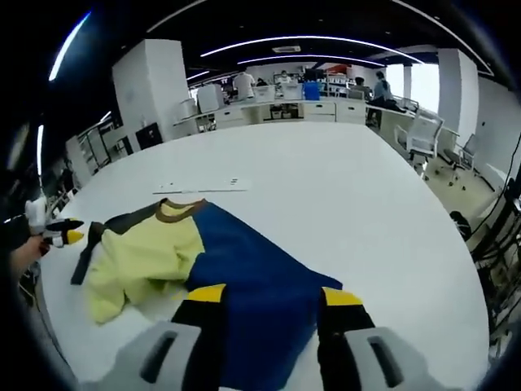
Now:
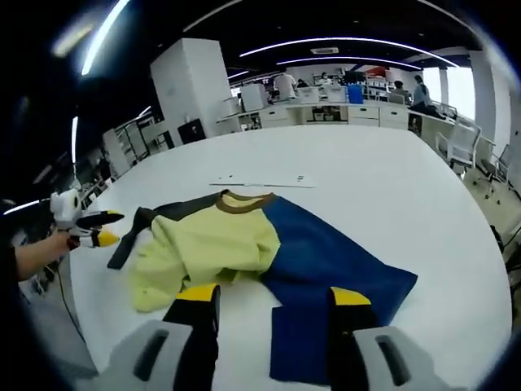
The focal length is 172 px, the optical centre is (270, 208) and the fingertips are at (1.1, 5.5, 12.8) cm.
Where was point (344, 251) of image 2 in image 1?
[266, 256]
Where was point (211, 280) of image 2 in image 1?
[142, 291]
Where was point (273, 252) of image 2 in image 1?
[192, 261]
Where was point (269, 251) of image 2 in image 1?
[188, 260]
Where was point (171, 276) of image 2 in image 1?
[114, 289]
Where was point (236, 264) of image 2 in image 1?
[158, 274]
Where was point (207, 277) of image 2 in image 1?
[136, 288]
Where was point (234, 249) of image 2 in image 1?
[159, 260]
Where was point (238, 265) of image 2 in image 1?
[161, 275]
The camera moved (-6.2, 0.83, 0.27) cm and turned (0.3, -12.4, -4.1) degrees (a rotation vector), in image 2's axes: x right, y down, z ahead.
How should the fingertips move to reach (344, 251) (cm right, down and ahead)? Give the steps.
Match in image 1: (266, 256)
Lens distortion: too large to triangulate
Depth ≈ 20.9 cm
Right of the camera ≈ 9.9 cm
Down from the camera ≈ 5.6 cm
Offset = (right, down, depth) − fingertips = (9.9, 5.6, 20.9) − (1.1, 5.5, 12.8) = (8.8, 0.1, 8.1) cm
Between the fingers? no
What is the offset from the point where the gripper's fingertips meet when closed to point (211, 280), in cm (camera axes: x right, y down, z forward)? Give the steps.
Match in image 1: (142, 291)
Lens distortion: too large to triangulate
Depth ≈ 17.8 cm
Right of the camera ≈ -6.7 cm
Down from the camera ≈ 8.3 cm
Offset = (right, down, depth) − fingertips = (-6.7, 8.3, 17.8) − (1.1, 5.5, 12.8) = (-7.8, 2.8, 5.0) cm
Between the fingers? no
